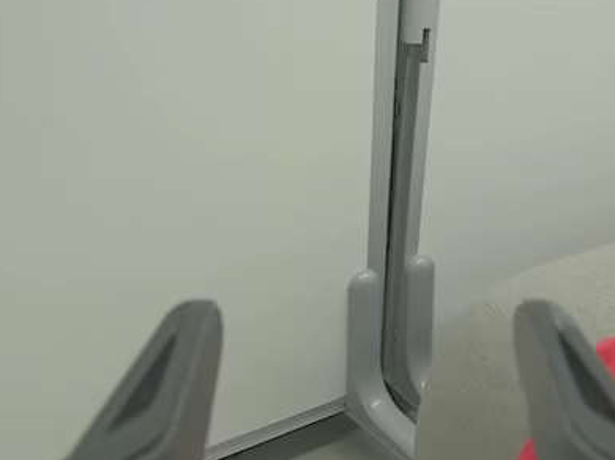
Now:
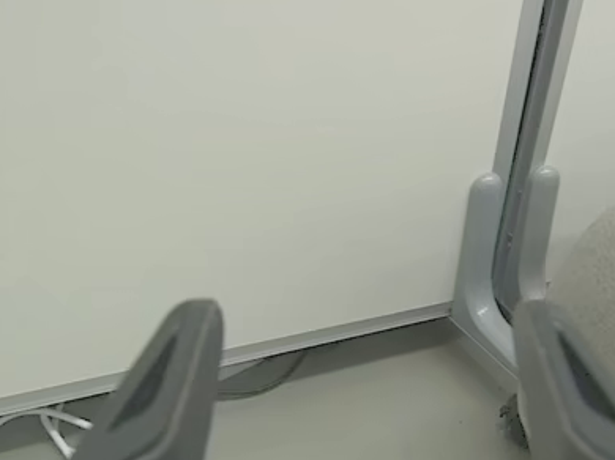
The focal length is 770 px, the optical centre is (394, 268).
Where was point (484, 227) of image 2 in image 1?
[368, 321]
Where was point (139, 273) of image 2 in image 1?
[17, 419]
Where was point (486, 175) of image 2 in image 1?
[362, 273]
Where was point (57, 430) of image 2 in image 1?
out of view
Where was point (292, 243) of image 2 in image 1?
hidden
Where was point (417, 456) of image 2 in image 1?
out of view
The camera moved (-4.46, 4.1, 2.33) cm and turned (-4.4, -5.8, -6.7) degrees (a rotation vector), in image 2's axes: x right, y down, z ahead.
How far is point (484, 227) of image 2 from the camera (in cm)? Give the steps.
Match in image 1: (368, 321)
Lens distortion: small
Without the rotation = (368, 321) rotated by (4.4, 5.8, 6.7) degrees = (443, 263)
Parallax in x = 443 − 484 = -41 px
Pixels from centre = 443 − 394 = 49 px
Depth = (focal length × move right − pixels from centre × move ahead) / parallax = (770 × (-4.46) − 49 × 2.33) / (-41) = (-3434.2 − 114.17) / (-41) = -3548.37 / (-41) = 86.5 cm
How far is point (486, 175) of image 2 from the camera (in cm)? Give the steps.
Match in image 1: (362, 273)
Lens distortion: small
Without the rotation = (362, 273) rotated by (4.4, 5.8, 6.7) degrees = (443, 215)
Parallax in x = 443 − 486 = -43 px
Pixels from centre = 443 − 394 = 49 px
Depth = (focal length × move right − pixels from centre × move ahead) / parallax = (770 × (-4.46) − 49 × 2.33) / (-43) = (-3434.2 − 114.17) / (-43) = -3548.37 / (-43) = 82.5 cm
